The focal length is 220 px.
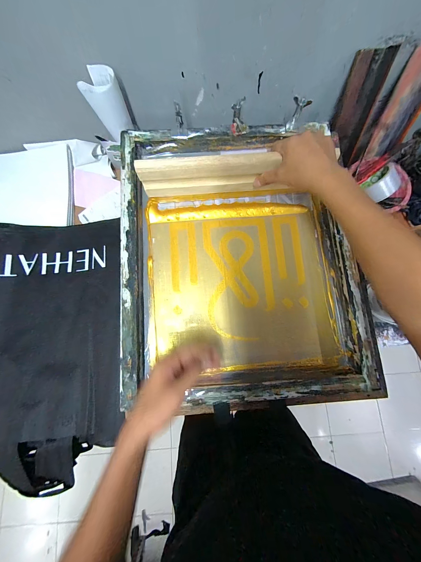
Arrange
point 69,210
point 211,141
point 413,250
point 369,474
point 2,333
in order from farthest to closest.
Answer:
point 369,474 → point 69,210 → point 2,333 → point 211,141 → point 413,250

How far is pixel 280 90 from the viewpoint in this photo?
0.534 meters

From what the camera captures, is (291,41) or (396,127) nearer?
(291,41)

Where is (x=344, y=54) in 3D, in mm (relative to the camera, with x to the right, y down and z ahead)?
(299, -504, 480)

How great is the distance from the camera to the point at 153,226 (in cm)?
46.5

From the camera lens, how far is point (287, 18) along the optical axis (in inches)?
16.77

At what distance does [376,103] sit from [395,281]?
573 millimetres

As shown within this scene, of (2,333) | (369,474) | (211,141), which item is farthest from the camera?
(369,474)

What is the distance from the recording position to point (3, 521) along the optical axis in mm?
1164

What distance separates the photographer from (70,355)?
1.709 ft

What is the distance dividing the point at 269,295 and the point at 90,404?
472 millimetres

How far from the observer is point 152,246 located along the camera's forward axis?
1.508 feet

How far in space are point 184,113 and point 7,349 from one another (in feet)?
2.469

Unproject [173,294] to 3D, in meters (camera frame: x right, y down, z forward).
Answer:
(-0.075, 0.028, 0.443)

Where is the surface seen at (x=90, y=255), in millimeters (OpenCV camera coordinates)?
(-313, -66, 563)

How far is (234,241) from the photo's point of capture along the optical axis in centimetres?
46.6

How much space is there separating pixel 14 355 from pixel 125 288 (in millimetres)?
379

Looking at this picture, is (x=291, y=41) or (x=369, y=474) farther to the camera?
(x=369, y=474)

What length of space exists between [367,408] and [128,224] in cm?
161.4

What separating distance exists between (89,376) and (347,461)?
143.6 cm

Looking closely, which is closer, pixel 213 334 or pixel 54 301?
pixel 213 334

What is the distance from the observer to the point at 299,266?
0.460m

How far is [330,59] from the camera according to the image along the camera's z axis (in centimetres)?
49.0
